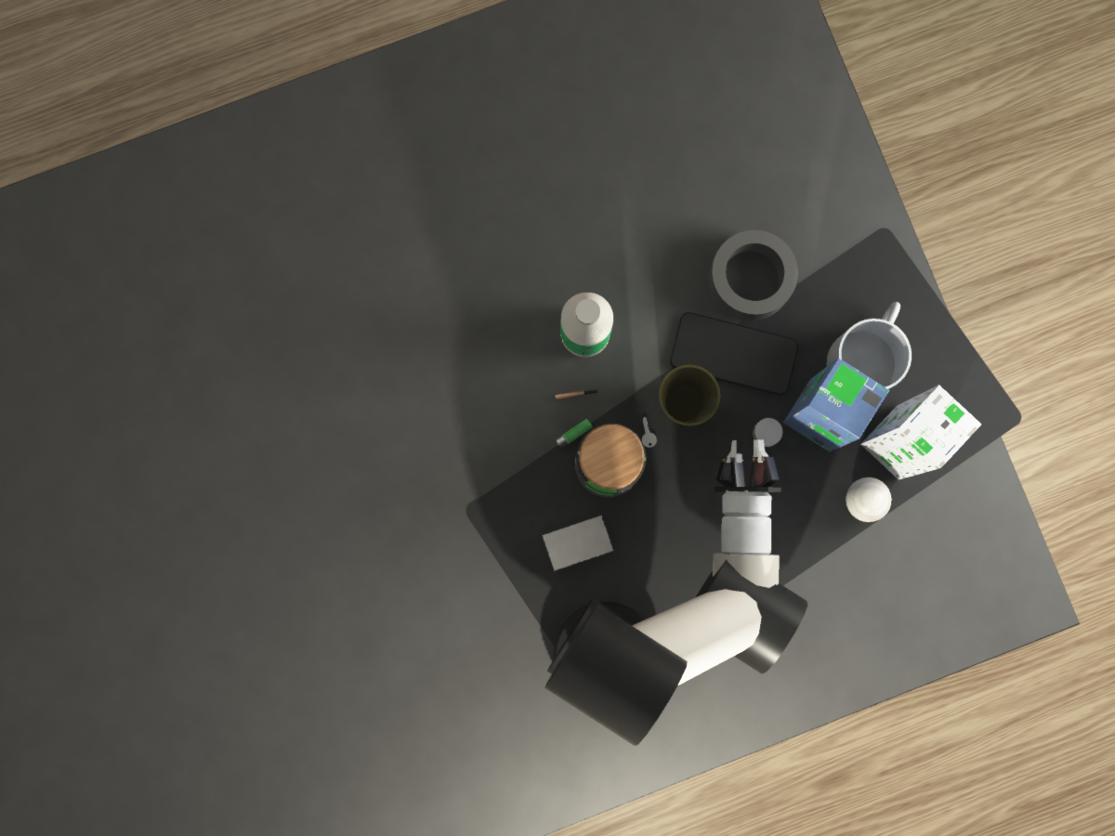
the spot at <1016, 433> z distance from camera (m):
2.69
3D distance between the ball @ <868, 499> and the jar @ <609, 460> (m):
0.34
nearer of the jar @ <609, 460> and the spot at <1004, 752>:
jar @ <609, 460>
